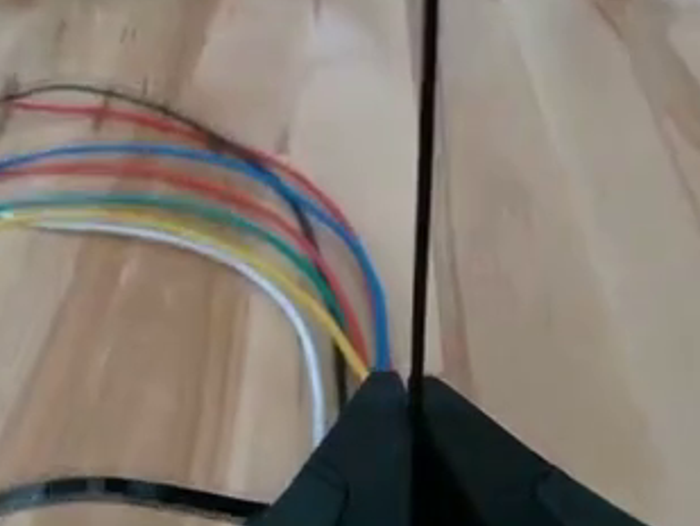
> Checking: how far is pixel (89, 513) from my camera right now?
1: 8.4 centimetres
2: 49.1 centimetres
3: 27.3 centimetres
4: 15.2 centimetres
4
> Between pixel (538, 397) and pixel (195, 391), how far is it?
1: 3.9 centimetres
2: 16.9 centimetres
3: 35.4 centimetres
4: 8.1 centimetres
4
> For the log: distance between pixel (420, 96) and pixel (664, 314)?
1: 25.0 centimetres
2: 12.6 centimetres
2
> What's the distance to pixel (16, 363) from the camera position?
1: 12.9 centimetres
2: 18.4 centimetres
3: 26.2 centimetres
2
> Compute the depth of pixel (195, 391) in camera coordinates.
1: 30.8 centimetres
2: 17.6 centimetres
2
